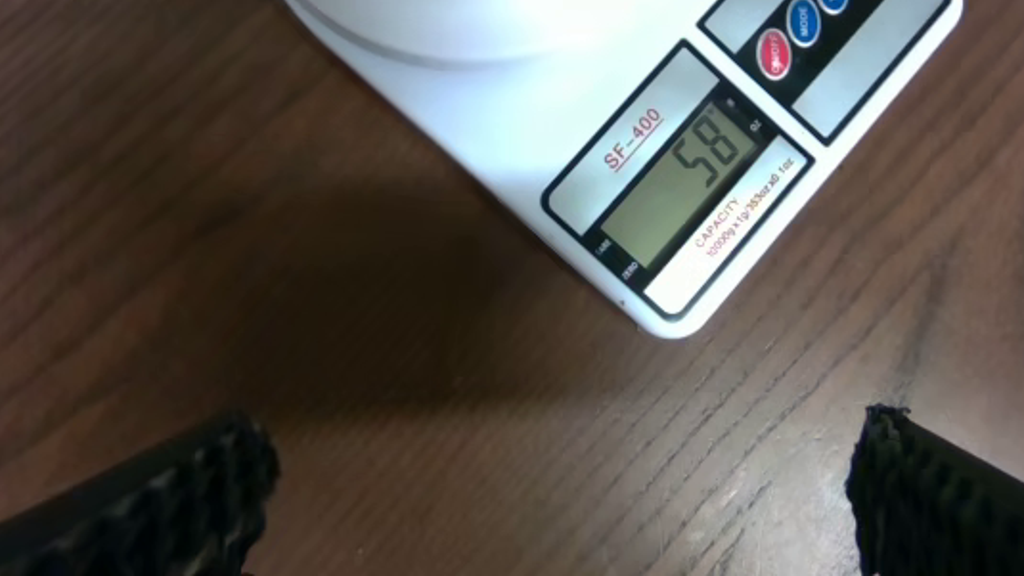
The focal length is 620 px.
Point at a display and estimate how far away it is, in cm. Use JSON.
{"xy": [709, 152], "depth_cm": 18.8}
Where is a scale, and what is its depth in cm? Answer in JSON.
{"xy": [649, 71], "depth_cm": 18.8}
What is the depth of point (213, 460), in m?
0.08
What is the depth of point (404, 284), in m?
0.20
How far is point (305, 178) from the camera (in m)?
0.20
